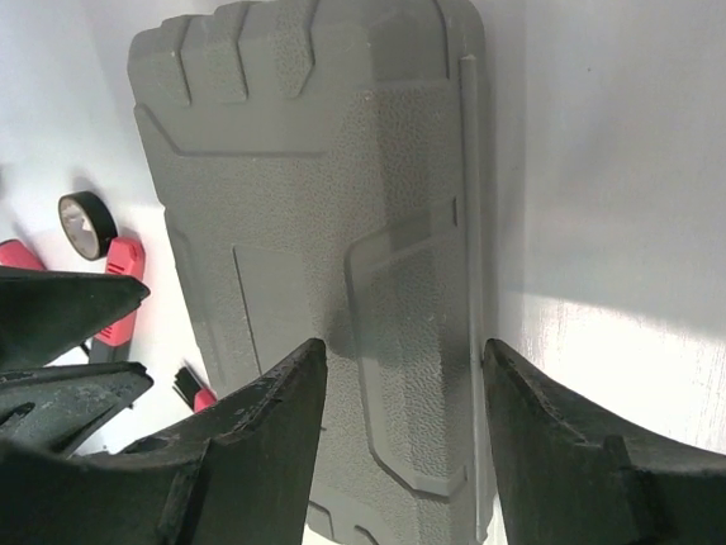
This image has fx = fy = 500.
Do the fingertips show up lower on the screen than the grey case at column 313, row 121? Yes.
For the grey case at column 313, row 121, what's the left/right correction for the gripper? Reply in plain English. Best guess: 0.9 inches to the left.
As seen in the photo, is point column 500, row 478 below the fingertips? Yes.
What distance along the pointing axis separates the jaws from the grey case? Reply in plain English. 1.2 inches along the approach axis.
